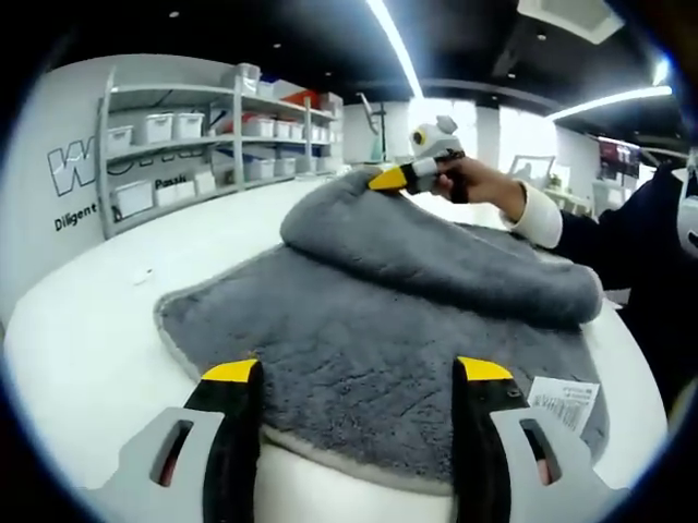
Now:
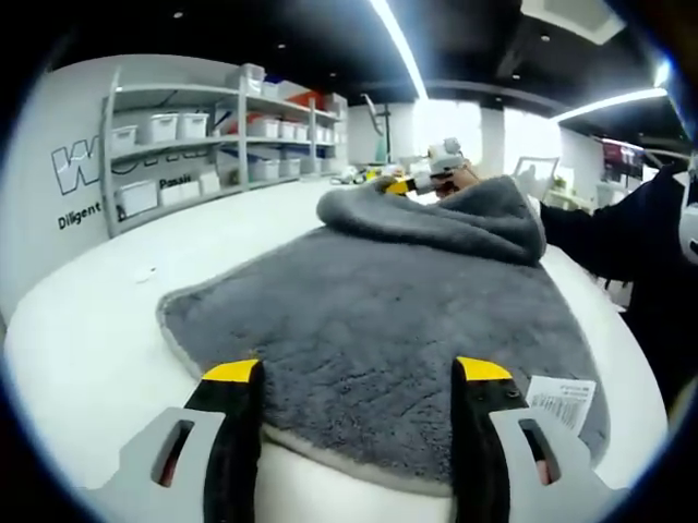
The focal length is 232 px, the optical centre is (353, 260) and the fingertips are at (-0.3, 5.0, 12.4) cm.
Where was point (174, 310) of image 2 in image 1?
[171, 312]
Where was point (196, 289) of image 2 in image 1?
[193, 290]
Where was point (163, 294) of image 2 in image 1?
[160, 296]
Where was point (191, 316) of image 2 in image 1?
[188, 318]
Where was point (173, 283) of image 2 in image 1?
[171, 285]
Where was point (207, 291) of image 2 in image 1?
[204, 292]
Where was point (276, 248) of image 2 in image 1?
[273, 248]
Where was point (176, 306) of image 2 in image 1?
[173, 308]
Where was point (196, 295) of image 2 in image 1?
[194, 297]
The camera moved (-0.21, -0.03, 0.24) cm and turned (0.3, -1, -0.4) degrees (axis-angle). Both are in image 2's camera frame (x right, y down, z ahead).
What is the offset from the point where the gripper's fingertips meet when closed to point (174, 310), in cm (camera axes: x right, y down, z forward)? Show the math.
In image 1: (171, 312)
Lens distortion: too large to triangulate
Estimated depth ≈ 14.4 cm
Right of the camera ≈ -14.5 cm
Down from the camera ≈ 4.0 cm
Offset = (right, down, depth) − fingertips = (-14.5, 4.0, 14.4) − (-0.3, 5.0, 12.4) = (-14.2, -1.0, 2.0) cm
Between the fingers? no
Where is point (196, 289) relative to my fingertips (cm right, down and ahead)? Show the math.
In image 1: (193, 290)
Lens distortion: too large to triangulate
Estimated depth ≈ 17.5 cm
Right of the camera ≈ -14.2 cm
Down from the camera ≈ 2.6 cm
Offset = (right, down, depth) − fingertips = (-14.2, 2.6, 17.5) − (-0.3, 5.0, 12.4) = (-13.9, -2.4, 5.1) cm
Between the fingers? no
